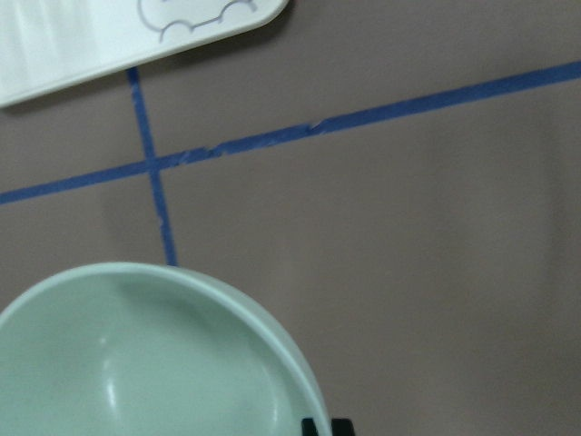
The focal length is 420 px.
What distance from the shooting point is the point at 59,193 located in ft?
1.177

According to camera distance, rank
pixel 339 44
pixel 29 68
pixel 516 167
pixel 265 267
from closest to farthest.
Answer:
1. pixel 516 167
2. pixel 339 44
3. pixel 265 267
4. pixel 29 68

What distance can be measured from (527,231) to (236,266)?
0.654 feet

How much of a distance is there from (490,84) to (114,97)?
275 millimetres

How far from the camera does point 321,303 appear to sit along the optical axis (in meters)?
0.303

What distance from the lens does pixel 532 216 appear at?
25.9 centimetres

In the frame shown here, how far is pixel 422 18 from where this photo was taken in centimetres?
26.6

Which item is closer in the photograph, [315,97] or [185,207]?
[315,97]

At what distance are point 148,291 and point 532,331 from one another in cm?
23.3

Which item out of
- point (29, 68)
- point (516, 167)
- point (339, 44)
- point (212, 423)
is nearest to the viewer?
point (212, 423)

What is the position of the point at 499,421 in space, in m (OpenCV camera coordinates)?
(0.137, 0.135, 0.276)

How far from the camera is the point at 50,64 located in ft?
1.134

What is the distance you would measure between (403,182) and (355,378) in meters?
0.143

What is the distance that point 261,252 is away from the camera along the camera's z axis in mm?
312

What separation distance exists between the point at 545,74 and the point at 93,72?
1.043 ft

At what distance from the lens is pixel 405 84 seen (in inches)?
10.75

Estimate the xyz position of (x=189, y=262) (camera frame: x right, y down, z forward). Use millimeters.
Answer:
(-80, 36, 330)

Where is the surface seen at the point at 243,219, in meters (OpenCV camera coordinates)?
(-0.036, 0.002, 0.313)

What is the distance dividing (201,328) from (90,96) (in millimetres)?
243

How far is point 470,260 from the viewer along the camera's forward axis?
0.892ft

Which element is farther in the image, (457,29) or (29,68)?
(29,68)

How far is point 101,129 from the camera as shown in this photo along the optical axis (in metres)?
0.341

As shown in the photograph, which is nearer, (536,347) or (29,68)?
(536,347)
